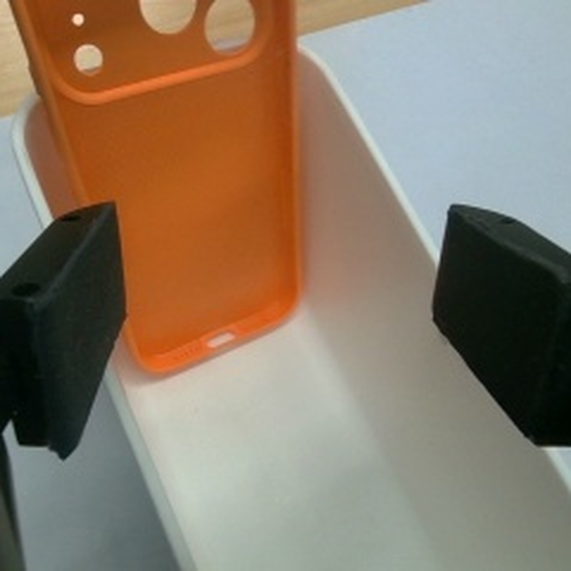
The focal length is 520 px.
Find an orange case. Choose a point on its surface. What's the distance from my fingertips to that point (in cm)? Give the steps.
Where the fingertips would meet: pixel (270, 263), depth ≈ 10.8 cm
Orange case: pixel (172, 122), depth ≈ 15.5 cm
Forward = object depth − fingertip depth = 15.5 − 10.8 = 4.7 cm
Right of the fingertips ≈ -2.7 cm
Down from the fingertips ≈ -4.4 cm
Straight-line distance = √(forward² + right² + down²) = √(4.7² + (-2.7)² + (-4.4)²) = 7.0 cm
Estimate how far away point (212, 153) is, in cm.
16.6
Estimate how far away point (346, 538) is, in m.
0.199
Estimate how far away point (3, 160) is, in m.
0.235
